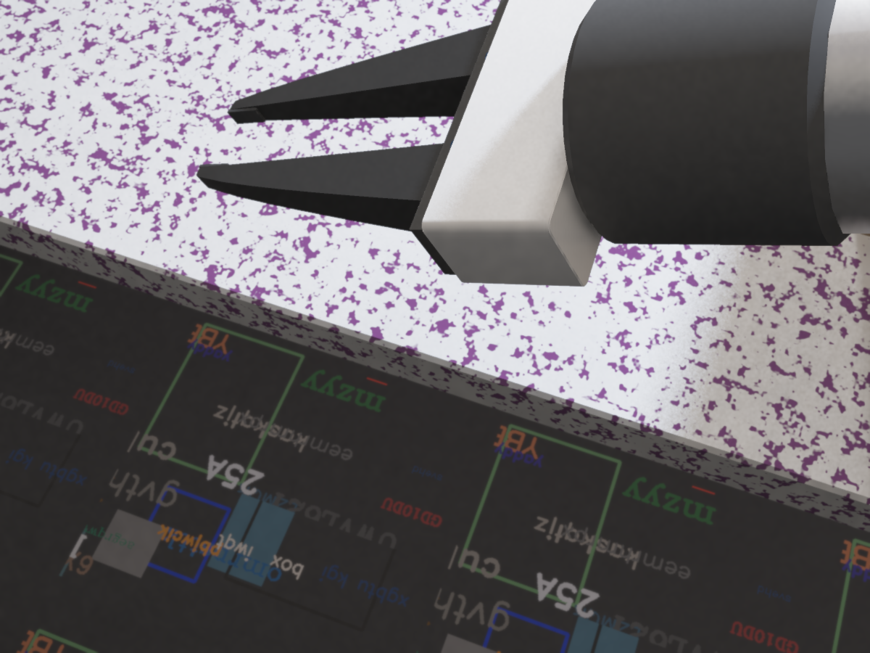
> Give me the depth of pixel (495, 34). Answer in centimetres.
31.1
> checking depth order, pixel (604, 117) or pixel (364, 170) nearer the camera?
pixel (604, 117)
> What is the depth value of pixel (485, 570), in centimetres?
101.8
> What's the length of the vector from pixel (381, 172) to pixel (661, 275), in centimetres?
18.9
